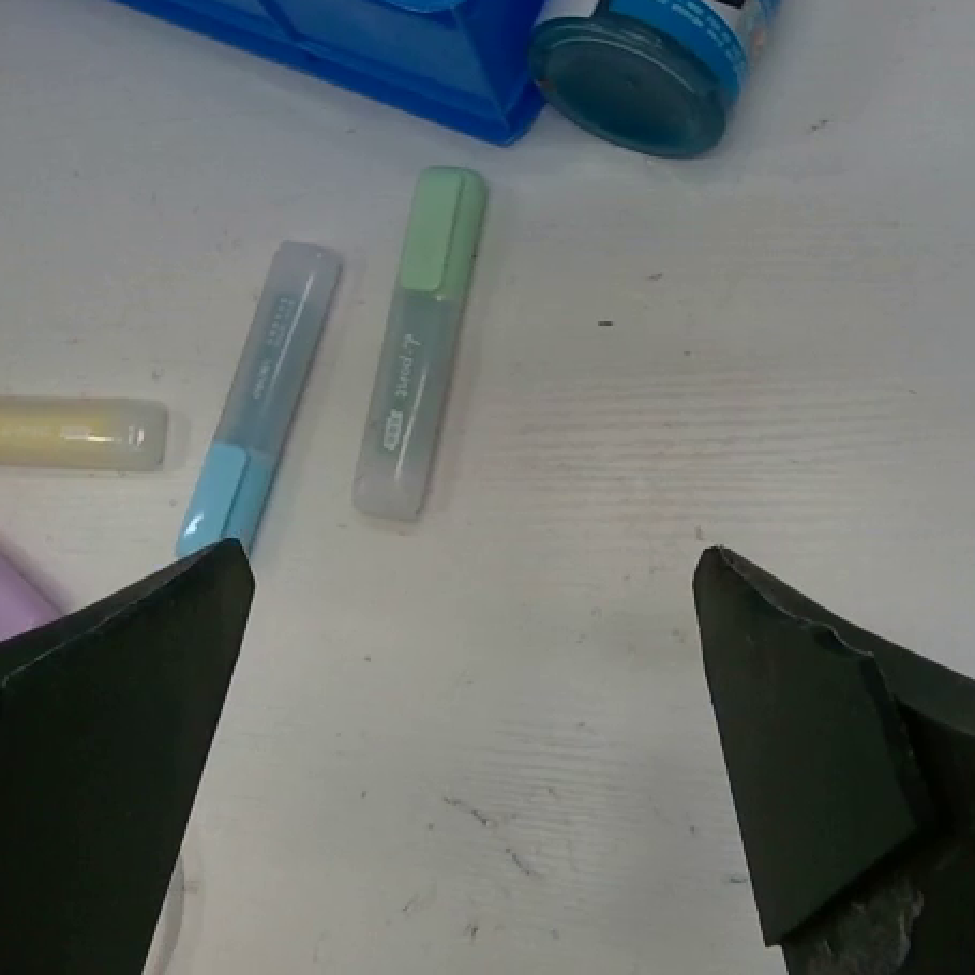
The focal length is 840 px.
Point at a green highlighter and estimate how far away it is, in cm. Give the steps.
Position in the image: (421, 343)
Endpoints: (384, 519), (458, 167)
Size in pixels = sqrt((458 - 384)^2 + (519 - 167)^2) = 360 px
Physical size: about 11.7 cm
Distance from the camera = focal length * physical size / size in pixels = 840 * 11.7 / 360 = 27.3 cm
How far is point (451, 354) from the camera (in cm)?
27.7
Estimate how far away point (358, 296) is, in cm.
29.4
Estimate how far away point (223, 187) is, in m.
0.311
